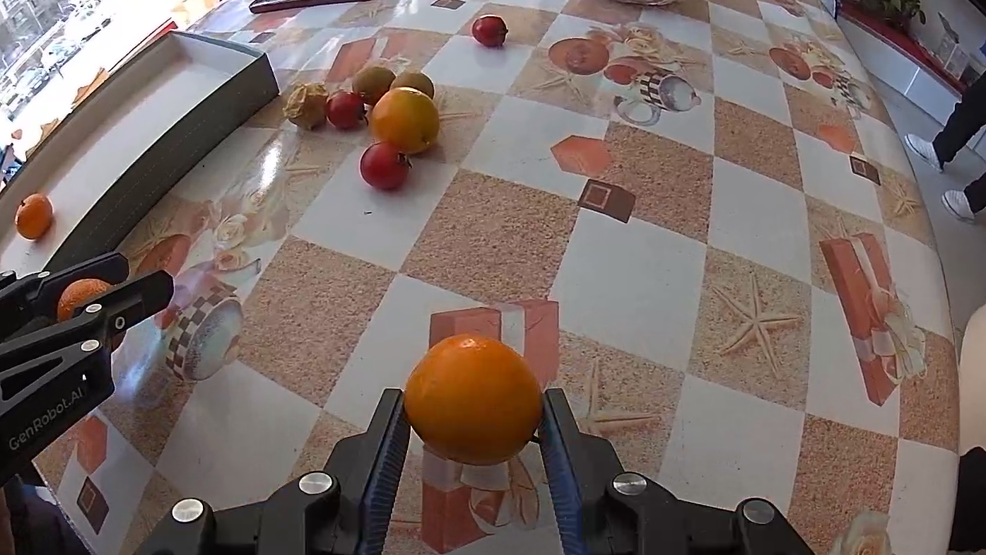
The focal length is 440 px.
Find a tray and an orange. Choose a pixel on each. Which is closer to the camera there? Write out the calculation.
Tray: at (176, 100), depth ≈ 28.2 cm
Orange: at (474, 404), depth ≈ 9.8 cm
Compare the depths: 9.8 < 28.2
Answer: orange
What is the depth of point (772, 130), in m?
0.220
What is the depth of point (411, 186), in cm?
20.9
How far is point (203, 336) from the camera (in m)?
0.176
